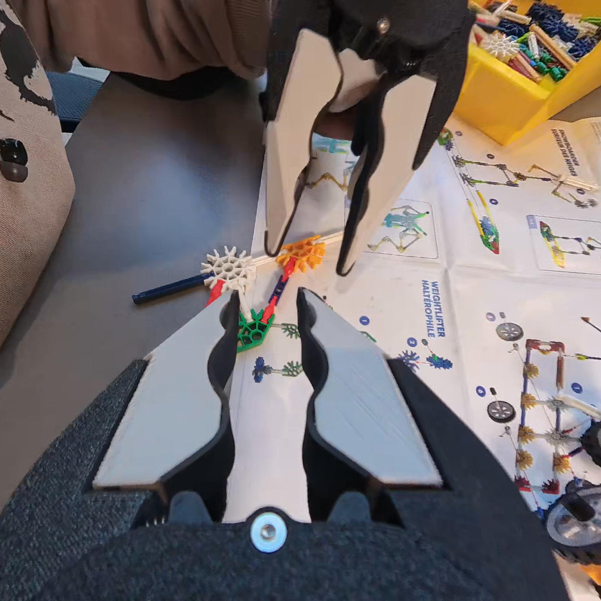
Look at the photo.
- the grey tabletop located at [155, 199] depth (from camera): 246 millimeters
- Euclidean the grey tabletop located at [155, 199]–the rod assembly located at [229, 269]: 86 millimeters
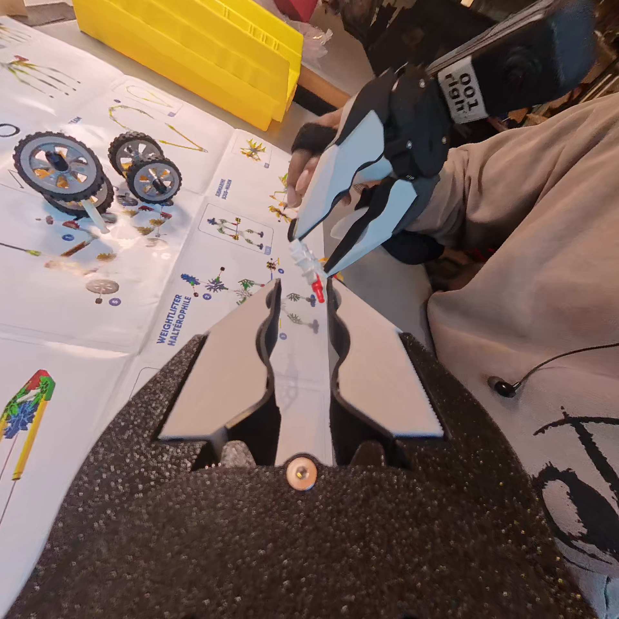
- the yellow bin located at [201, 50] depth (from camera): 350 millimeters
- Euclidean point [231, 108]–the large folded instruction sheet located at [134, 301]: 374 millimeters
